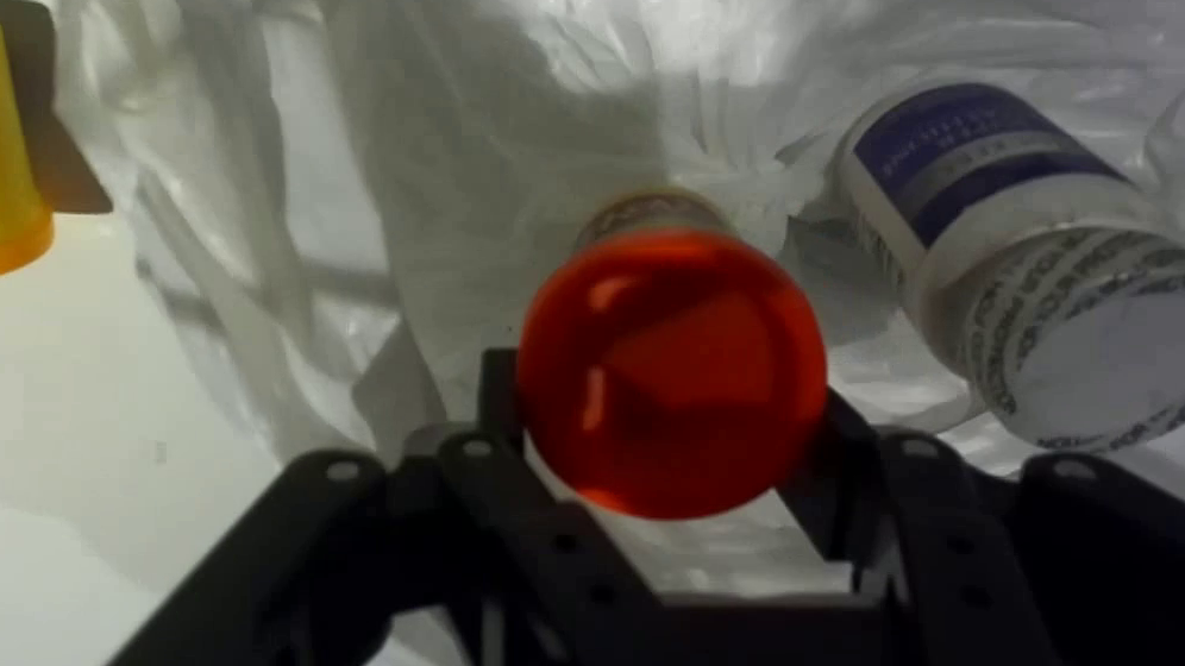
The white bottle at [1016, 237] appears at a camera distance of 15.2 cm.
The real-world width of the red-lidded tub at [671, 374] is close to 5.1 cm.
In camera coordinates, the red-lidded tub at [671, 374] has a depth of 14.3 cm.
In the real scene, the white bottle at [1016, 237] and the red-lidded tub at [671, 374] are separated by 6.7 cm, point to point.
